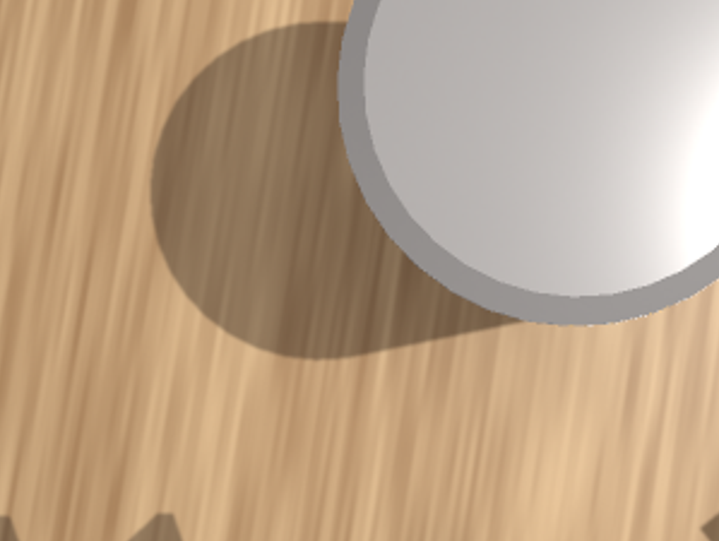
The range from the camera to the can seen at column 575, row 90 is 17.5 cm.
The estimated depth of the spot at column 494, row 30 from the camera is 17.6 cm.
The depth at the spot at column 417, row 518 is 29.8 cm.
Measured from the camera, the spot at column 467, row 450 is 29.7 cm away.
From the lens, the spot at column 143, row 470 is about 30.4 cm away.
The real-world distance between the can seen at column 575, row 90 and the spot at column 417, row 518 is approximately 14.7 cm.
